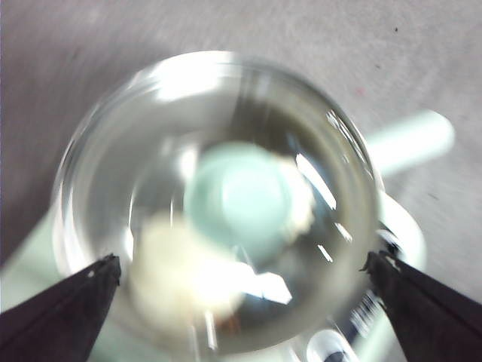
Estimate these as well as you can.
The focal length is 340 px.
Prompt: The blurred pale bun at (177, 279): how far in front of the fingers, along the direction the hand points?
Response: 5.2 centimeters

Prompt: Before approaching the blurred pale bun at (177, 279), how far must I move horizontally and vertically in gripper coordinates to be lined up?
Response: left: 3.9 centimeters, then down: 4.5 centimeters

